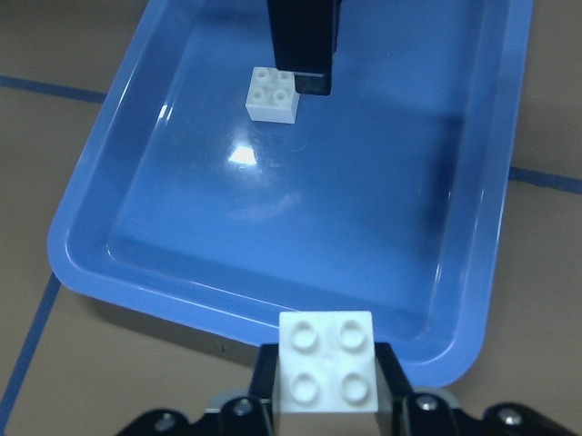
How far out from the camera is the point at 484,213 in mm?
235

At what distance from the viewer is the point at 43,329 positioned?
11.20 inches

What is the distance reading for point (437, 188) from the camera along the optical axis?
0.895 ft

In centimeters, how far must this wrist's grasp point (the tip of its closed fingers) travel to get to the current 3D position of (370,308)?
10.3

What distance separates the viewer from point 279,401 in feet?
0.452

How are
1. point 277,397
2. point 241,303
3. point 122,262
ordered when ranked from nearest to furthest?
point 277,397 < point 241,303 < point 122,262

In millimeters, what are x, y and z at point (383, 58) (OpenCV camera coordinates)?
(66, -116, 307)

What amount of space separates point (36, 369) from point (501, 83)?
34.6cm

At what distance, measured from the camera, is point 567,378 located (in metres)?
0.231

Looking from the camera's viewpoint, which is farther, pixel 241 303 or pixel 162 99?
pixel 162 99

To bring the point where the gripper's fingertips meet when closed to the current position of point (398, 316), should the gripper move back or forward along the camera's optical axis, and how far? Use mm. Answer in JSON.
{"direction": "forward", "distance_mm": 93}

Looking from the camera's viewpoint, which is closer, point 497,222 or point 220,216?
point 497,222

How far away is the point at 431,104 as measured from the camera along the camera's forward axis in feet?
0.954

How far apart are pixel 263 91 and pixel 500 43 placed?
0.155 m

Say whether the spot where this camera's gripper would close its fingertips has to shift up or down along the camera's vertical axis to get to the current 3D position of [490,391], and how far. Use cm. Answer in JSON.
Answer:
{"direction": "down", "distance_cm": 3.9}

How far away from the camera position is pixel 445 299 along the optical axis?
0.239 meters

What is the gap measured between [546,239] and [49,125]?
1.199 feet

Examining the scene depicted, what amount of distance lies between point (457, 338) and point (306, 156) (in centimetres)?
14.9

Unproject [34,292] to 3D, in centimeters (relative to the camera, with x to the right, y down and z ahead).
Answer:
(-18.0, 5.2, 29.4)

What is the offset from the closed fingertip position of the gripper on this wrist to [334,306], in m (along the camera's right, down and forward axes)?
(0.014, -0.003, 0.100)

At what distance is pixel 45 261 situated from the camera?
0.299 m

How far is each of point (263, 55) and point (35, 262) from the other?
0.226m

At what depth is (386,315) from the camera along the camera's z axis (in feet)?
0.834

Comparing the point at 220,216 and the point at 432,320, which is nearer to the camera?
the point at 432,320

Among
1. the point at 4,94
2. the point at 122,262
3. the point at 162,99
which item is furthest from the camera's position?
the point at 4,94

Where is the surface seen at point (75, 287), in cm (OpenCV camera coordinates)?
(-13.1, 4.2, 25.6)

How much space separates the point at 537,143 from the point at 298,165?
0.512 ft
